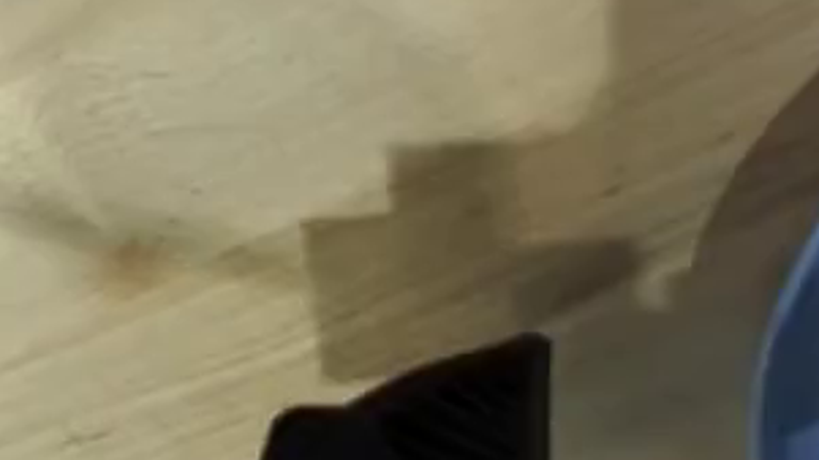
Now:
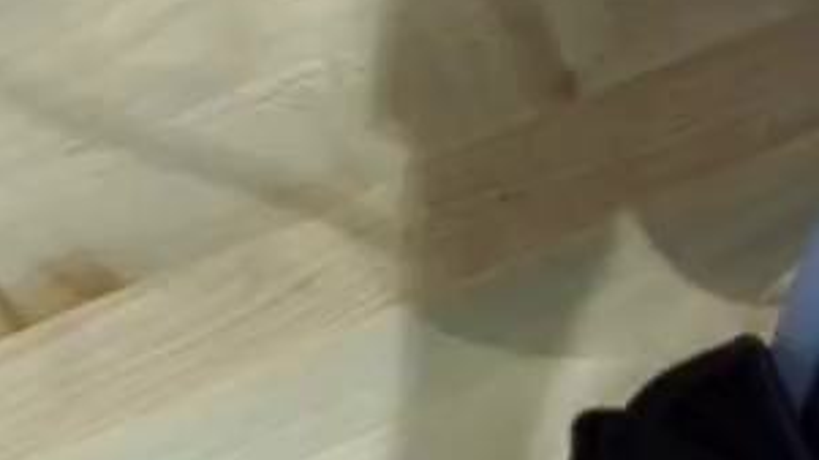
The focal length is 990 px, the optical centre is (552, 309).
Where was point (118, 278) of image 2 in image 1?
out of view
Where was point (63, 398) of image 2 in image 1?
out of view
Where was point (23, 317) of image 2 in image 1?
out of view
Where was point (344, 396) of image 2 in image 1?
out of view
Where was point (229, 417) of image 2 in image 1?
out of view
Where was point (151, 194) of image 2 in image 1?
out of view
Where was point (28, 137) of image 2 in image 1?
out of view
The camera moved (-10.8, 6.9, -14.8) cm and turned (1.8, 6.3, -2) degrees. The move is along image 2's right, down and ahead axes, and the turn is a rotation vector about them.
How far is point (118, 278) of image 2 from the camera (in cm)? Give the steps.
Match in image 1: out of view, so can't triangulate
Depth by eye ≈ 33.1 cm
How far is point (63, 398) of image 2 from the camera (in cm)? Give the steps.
Match in image 1: out of view, so can't triangulate
Depth by eye ≈ 34.6 cm
